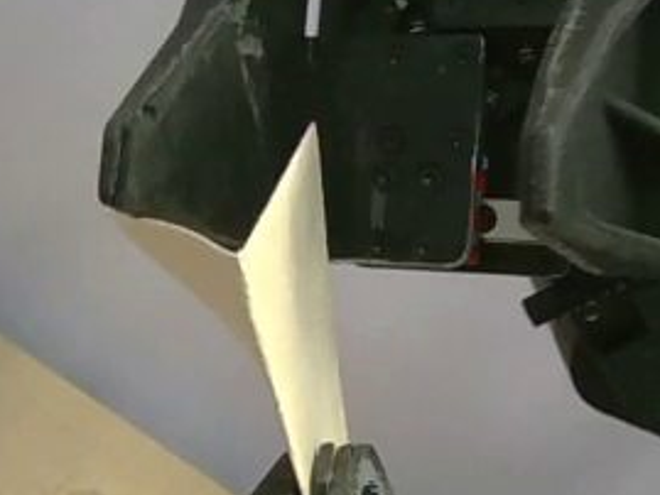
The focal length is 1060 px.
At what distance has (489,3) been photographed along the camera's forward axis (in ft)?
0.74

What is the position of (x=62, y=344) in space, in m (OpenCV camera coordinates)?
(-0.205, 0.075, 0.822)

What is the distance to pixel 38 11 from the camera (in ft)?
2.39

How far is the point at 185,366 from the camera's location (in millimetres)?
816

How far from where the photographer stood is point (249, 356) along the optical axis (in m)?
0.81

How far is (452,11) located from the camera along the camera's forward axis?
0.750 feet

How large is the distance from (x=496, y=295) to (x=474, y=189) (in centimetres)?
54.4

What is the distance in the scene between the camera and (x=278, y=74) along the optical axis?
0.23 m

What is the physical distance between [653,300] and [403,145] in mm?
131

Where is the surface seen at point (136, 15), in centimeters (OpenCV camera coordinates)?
(-12.8, -15.4, 71.9)

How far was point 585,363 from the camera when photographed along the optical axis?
33.6 centimetres

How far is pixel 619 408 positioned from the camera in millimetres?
346

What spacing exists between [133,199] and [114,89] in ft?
1.91

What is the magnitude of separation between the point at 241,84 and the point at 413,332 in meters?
0.58

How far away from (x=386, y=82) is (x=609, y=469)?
65.2 centimetres

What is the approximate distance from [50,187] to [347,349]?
247 millimetres

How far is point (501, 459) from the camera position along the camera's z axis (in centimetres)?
81.8

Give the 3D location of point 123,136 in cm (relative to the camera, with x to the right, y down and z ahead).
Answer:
(-3.4, -1.8, 17.8)
